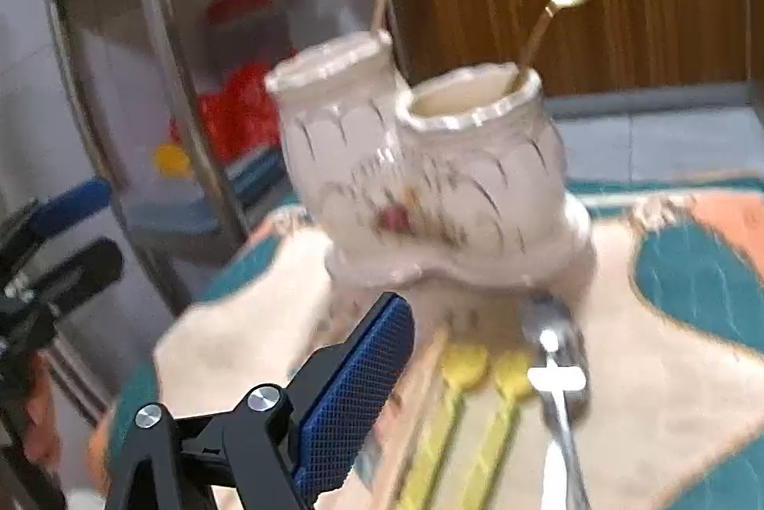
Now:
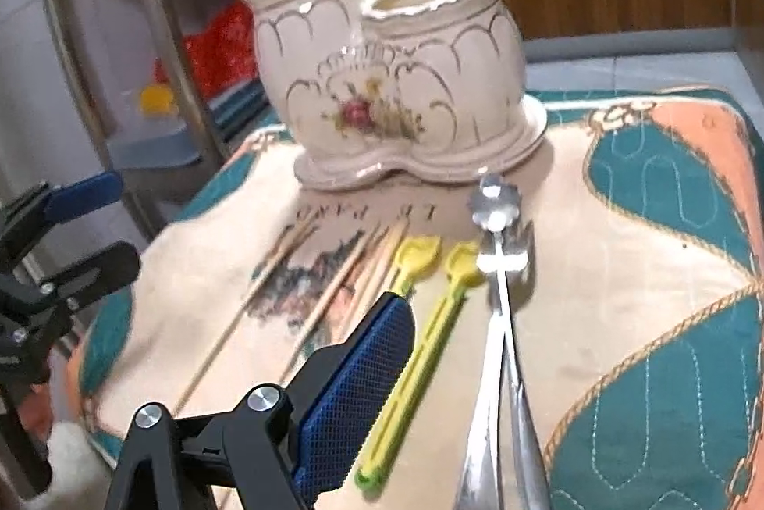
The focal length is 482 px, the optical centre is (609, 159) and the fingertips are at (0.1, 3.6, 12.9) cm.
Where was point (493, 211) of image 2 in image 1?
[545, 328]
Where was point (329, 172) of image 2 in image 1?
[363, 272]
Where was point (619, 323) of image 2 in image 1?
[676, 439]
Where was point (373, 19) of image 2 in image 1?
[412, 129]
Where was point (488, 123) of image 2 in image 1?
[532, 232]
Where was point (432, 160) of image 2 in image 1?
[474, 268]
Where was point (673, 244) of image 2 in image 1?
[725, 355]
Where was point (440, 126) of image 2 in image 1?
[485, 239]
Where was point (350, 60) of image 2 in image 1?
[386, 167]
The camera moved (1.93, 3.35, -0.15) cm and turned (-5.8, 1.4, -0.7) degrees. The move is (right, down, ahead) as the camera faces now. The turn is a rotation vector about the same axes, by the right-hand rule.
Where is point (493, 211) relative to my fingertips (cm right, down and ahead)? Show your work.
Same point in image 1: (545, 328)
Lens distortion: too large to triangulate
Estimated depth ~ 22.9 cm
Right of the camera = (x - centre x) * depth / focal length = (493 - 609) * 22.9 / 482 = -5.5 cm
Down from the camera = (y - centre y) * depth / focal length = (211 - 159) * 22.9 / 482 = 2.5 cm
From the fingertips = (right, down, depth) - fingertips = (-5.5, 2.5, 22.9) - (0.1, 3.6, 12.9) = (-5.6, -1.1, 10.0) cm
Between the fingers? no
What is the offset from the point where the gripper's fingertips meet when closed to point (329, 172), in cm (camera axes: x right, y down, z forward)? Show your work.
Same point in image 1: (363, 272)
Lens distortion: too large to triangulate
Estimated depth ~ 27.7 cm
Right of the camera ~ -18.3 cm
Down from the camera ~ 0.9 cm
From the fingertips = (right, down, depth) - fingertips = (-18.3, 0.9, 27.7) - (0.1, 3.6, 12.9) = (-18.4, -2.7, 14.8) cm
Between the fingers? no
